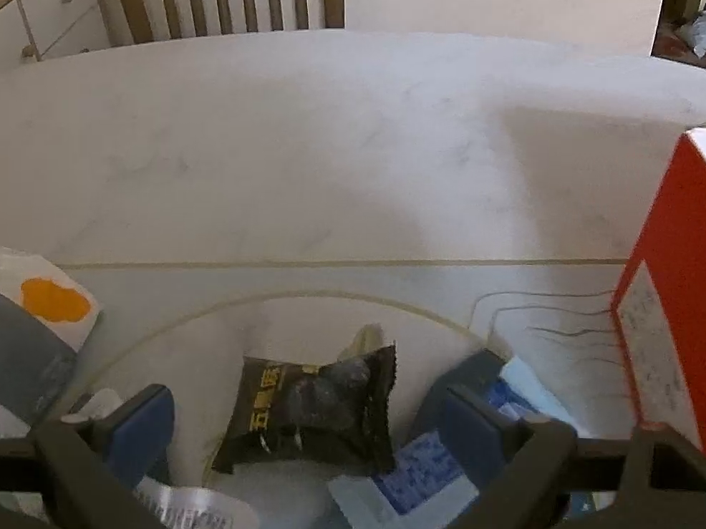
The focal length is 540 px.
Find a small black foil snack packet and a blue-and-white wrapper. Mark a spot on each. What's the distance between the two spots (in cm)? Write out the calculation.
Small black foil snack packet: at (313, 410), depth ≈ 17.9 cm
Blue-and-white wrapper: at (435, 467), depth ≈ 17.8 cm
Offset across the image ≈ 4.8 cm
Depth offset = 17.9 - 17.8 = 0.1 cm
Total distance = sqrt(offset across the image^2 + depth offset^2) = sqrt(4.8^2 + 0.1^2) = 4.8 cm
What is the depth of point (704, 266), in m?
0.148
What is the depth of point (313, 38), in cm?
43.4
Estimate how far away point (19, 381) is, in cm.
19.8
